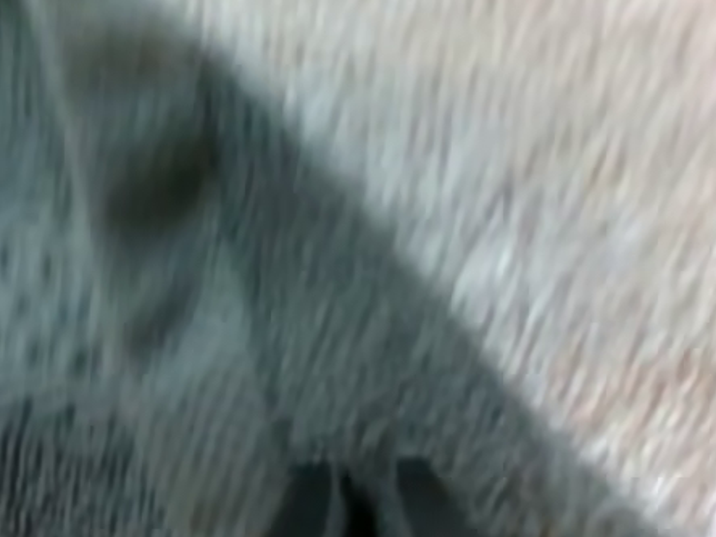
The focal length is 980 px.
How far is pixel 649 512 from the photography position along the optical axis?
0.364 feet

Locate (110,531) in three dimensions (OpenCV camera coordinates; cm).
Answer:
(-3.1, 3.3, 12.3)

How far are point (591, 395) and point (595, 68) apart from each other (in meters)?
0.036

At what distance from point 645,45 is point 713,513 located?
52 mm

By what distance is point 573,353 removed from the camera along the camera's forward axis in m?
0.111

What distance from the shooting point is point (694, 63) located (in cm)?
10.9

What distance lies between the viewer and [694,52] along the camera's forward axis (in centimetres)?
10.9

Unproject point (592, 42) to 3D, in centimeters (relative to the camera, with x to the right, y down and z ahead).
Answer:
(2.6, -2.5, 11.0)

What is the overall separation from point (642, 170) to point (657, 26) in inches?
0.61

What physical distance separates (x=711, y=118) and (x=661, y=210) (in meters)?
0.011

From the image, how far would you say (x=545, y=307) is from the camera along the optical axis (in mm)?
111

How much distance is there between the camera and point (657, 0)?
0.109 meters

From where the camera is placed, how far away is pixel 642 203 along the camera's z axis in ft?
0.362

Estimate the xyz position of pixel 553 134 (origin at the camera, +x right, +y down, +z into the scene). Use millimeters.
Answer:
(22, -15, 110)

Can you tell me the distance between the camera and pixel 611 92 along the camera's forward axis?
11.0 cm

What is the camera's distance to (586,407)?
11.1 cm

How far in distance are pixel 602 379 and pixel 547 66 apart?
35mm
